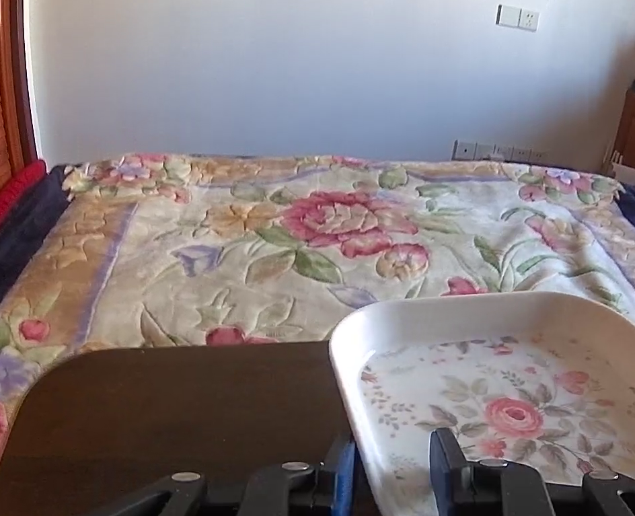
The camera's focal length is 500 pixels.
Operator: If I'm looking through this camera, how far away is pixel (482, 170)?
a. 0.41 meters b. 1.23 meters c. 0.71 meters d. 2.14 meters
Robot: b
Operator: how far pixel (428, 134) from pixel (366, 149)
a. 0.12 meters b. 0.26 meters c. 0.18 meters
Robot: b
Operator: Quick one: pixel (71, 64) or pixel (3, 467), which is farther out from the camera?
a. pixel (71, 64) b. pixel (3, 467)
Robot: a
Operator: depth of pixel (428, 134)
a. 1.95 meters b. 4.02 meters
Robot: a
